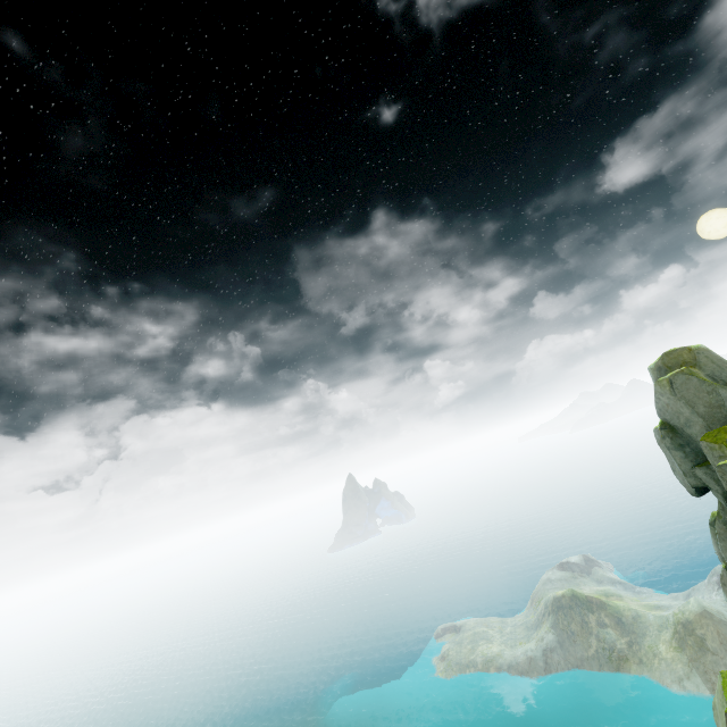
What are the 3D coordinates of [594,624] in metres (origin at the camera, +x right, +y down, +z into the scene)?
(30.39, 34.27, 47.78)

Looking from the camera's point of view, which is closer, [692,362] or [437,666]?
[692,362]

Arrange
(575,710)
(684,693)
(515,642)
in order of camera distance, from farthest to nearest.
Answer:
(515,642)
(575,710)
(684,693)

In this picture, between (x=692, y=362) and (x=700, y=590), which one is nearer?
(x=692, y=362)

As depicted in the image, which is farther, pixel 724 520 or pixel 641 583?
pixel 641 583

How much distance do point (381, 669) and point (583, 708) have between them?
44299mm

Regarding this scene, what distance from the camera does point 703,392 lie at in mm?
14875

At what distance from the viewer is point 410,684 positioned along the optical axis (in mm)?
55031

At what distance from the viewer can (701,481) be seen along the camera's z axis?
15.3 meters

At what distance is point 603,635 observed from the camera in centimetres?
4662

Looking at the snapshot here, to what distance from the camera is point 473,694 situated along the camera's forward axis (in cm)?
4975

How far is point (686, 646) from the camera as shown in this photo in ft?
132

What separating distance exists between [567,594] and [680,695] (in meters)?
14.7

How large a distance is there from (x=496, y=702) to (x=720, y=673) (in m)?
42.5

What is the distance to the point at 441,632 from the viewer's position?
65.8 meters

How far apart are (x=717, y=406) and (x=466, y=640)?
202ft

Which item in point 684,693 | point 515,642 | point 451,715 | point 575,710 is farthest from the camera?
point 515,642

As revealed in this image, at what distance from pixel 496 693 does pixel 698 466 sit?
170 ft

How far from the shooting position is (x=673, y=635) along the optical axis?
4216 centimetres

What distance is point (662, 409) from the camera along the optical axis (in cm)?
1644

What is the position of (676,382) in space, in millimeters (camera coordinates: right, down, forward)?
(13392, 802, 15555)

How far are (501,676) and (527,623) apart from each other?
37.7ft

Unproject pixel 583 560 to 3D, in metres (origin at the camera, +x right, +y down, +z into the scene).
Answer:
(40.21, 36.06, 66.50)
